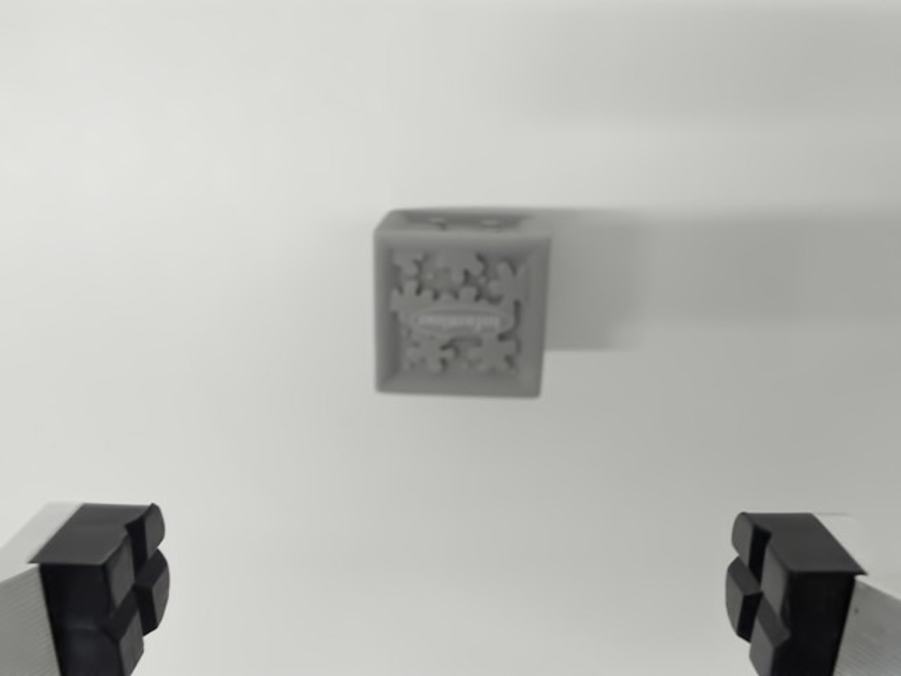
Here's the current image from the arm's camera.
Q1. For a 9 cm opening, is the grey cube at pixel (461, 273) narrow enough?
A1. Yes

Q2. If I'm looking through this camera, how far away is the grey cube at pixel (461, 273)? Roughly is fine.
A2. 9 in

